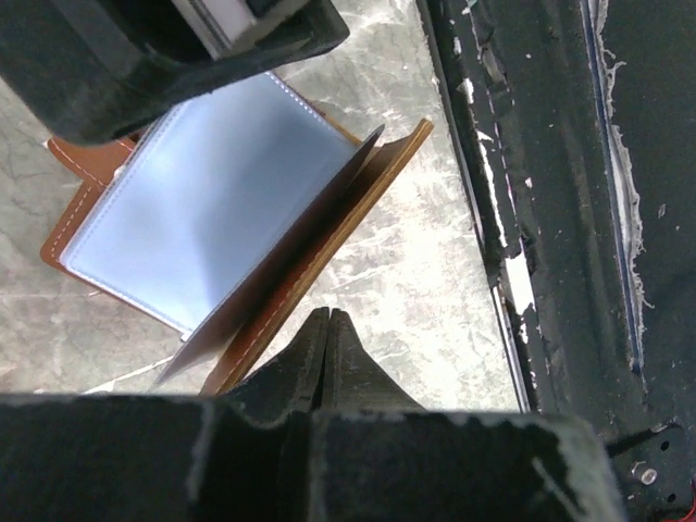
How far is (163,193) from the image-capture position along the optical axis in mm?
157

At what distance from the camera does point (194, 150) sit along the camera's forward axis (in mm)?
155

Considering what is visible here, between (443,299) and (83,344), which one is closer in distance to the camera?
(83,344)

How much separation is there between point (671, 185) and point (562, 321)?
0.085 metres

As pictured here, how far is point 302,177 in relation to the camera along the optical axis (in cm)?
16.9

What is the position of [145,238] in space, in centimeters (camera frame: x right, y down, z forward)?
(-6.9, -0.8, 16.1)

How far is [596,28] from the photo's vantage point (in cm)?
19.9

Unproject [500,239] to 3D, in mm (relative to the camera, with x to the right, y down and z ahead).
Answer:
(71, -10, 218)

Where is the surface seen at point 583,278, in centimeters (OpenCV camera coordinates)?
(11.8, 0.9, 23.4)

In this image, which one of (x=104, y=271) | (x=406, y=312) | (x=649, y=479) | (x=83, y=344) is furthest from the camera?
(x=649, y=479)

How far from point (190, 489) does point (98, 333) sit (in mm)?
177

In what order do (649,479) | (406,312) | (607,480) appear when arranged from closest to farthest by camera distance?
(607,480), (406,312), (649,479)

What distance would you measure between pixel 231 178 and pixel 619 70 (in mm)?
176

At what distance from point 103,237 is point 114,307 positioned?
0.039 meters

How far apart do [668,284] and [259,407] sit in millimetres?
248

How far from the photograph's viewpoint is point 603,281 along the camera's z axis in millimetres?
236

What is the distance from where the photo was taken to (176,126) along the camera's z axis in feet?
0.494

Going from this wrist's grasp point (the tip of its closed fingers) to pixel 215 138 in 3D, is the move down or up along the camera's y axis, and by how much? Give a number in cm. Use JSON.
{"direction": "up", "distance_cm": 5.9}

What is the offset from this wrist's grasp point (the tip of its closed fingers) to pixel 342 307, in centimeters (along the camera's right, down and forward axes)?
(0.2, 0.2, 5.8)

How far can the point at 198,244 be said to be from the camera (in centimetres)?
16.6

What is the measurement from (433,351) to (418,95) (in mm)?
116

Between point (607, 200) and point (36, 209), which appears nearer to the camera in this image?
point (36, 209)

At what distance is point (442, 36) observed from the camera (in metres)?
0.189

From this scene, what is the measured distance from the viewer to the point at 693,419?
272 millimetres

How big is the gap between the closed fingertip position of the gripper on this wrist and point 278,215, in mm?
46

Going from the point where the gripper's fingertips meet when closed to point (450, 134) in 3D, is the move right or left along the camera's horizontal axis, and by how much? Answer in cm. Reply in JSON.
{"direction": "right", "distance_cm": 4.8}
